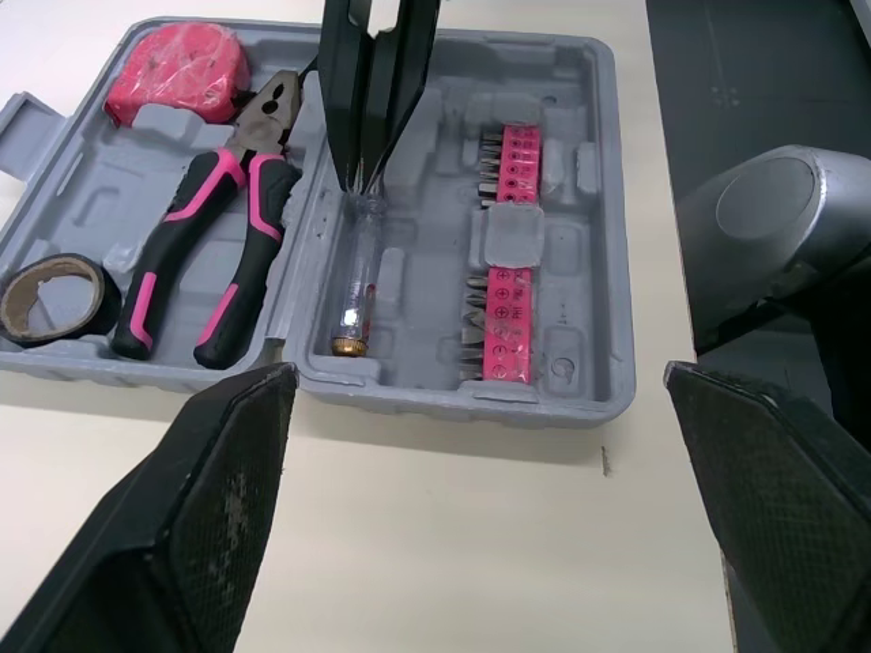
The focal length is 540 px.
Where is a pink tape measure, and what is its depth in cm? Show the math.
Position in the image: (169, 83)
Endpoints: (119, 74), (249, 72)
Apparent size = sqrt((249 - 119)^2 + (74 - 72)^2) = 130 px
Actual size: about 6.0 cm
Depth = focal length * actual size / apparent size = 540 * 6.0 / 130 = 24.9 cm
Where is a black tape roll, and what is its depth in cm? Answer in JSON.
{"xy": [53, 295], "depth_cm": 20.7}
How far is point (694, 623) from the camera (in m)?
0.162
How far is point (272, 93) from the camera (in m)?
0.250
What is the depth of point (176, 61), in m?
0.255
